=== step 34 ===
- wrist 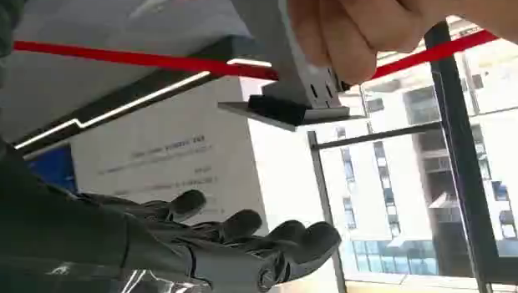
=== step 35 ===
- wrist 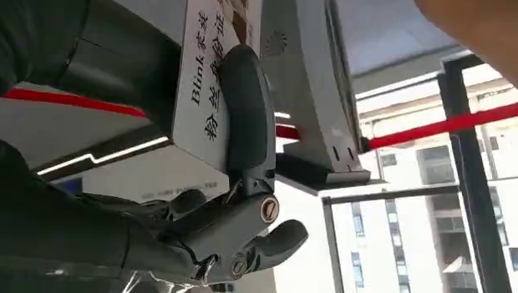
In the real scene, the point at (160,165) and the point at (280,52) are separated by 3.08 m, point to point.
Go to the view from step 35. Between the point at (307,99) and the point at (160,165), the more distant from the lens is the point at (160,165).
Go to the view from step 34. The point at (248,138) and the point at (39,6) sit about 1.85 m from each other.
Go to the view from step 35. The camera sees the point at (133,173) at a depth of 4.33 m.
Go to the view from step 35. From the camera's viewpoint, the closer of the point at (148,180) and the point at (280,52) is the point at (280,52).
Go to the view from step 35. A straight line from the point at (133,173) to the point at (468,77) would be 3.71 m long.
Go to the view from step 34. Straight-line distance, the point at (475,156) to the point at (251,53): 2.12 m.
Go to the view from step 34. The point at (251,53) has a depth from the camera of 3.45 m.
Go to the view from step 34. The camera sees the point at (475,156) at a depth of 2.98 m.
